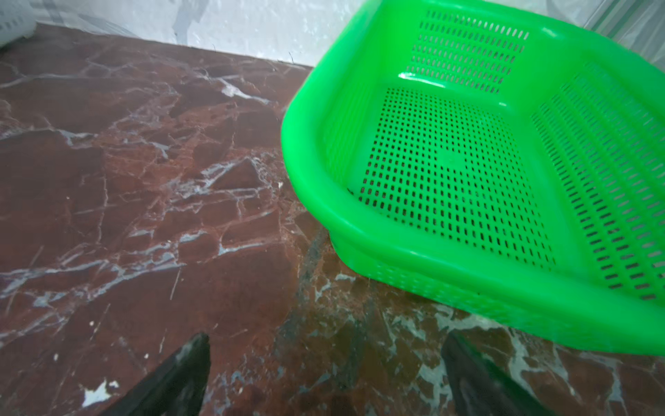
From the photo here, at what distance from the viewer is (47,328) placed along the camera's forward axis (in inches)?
5.33

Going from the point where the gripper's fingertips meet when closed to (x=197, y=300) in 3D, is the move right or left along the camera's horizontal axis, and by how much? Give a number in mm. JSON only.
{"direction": "left", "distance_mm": 81}

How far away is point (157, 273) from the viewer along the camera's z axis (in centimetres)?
16.0

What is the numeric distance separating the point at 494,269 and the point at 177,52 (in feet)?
1.478

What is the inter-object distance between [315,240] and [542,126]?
1.026 feet

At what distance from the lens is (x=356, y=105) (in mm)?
206

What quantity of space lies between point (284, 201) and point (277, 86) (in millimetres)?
190

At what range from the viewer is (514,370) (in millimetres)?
148

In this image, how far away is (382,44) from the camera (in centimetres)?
29.3

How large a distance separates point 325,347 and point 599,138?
298 mm

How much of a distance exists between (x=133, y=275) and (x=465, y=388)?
0.194 meters

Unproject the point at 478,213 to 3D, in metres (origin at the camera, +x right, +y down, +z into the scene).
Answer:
(0.141, 0.003, 0.213)

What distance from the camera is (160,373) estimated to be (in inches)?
2.85

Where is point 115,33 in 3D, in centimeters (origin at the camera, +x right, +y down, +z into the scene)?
(-33.3, -26.5, 37.6)

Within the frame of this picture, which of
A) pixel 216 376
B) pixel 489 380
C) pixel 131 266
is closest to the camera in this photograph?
pixel 489 380

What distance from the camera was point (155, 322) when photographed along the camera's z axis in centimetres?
14.3

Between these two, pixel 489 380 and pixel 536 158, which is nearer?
pixel 489 380

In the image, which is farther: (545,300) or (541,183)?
(541,183)

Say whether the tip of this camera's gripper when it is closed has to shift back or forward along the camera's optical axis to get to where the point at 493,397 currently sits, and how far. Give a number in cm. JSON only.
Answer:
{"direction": "back", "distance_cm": 2.8}

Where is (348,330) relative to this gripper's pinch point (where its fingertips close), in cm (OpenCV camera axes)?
(1.7, 2.3, 5.7)

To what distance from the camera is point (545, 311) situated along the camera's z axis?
0.081 m

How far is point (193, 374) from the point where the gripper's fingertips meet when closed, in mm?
46

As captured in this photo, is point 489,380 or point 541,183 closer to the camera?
point 489,380

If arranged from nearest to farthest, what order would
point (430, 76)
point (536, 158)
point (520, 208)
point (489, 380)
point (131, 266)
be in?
point (489, 380), point (131, 266), point (520, 208), point (536, 158), point (430, 76)

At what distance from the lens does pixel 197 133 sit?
0.247m

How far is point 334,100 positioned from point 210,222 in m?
0.129

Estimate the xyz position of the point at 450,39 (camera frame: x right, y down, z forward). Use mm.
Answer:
(169, -212, 313)
